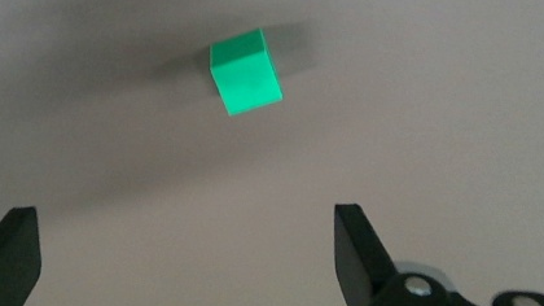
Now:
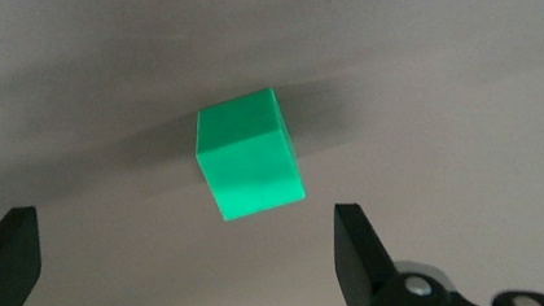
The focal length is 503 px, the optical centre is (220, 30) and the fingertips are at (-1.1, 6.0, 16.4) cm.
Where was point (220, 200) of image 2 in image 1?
[226, 99]
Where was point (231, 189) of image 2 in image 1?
[233, 93]
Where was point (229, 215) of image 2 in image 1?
[232, 111]
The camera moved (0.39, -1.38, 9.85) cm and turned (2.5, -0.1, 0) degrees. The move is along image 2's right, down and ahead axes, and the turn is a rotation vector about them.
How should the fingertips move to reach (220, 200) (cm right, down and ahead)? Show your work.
In image 1: (226, 99)
Lens distortion: small
Corrected for the turn = (226, 99) rotated by (-2.5, 0.1, 0) degrees = (227, 122)
Parallax in y = 122 - 200 = -78 px
Pixels from centre = 122 - 30 = 92 px
Depth = (focal length * move down - pixels from centre * move ahead) / parallax = (503 * (-1.38) - 92 * 9.85) / (-78) = (-694.14 - 906.2) / (-78) = -1600.34 / (-78) = 20.5 cm
Right of the camera = (x - centre x) * depth / focal length = (220 - 220) * 20.5 / 503 = 0.0 cm
Down from the camera = (y - centre y) * depth / focal length = (200 - 30) * 20.5 / 503 = 6.9 cm
From the fingertips = (right, down, depth) - fingertips = (0.0, 6.9, 20.5) - (-1.1, 6.0, 16.4) = (1.1, 0.9, 4.1) cm
Would closing now pinch that exact spot? no
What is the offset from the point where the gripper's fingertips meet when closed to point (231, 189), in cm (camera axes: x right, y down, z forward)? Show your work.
In image 1: (233, 93)
Lens distortion: small
Corrected for the turn = (233, 93) rotated by (-2.5, 0.1, 0) degrees = (234, 115)
Parallax in y = 115 - 189 = -74 px
Pixels from centre = 115 - 30 = 85 px
Depth = (focal length * move down - pixels from centre * move ahead) / parallax = (503 * (-1.38) - 85 * 9.85) / (-74) = (-694.14 - 837.25) / (-74) = -1531.39 / (-74) = 20.7 cm
Right of the camera = (x - centre x) * depth / focal length = (231 - 220) * 20.7 / 503 = 0.5 cm
Down from the camera = (y - centre y) * depth / focal length = (189 - 30) * 20.7 / 503 = 6.5 cm
From the fingertips = (right, down, depth) - fingertips = (0.5, 6.5, 20.7) - (-1.1, 6.0, 16.4) = (1.6, 0.5, 4.3) cm
Would closing now pinch that exact spot? no
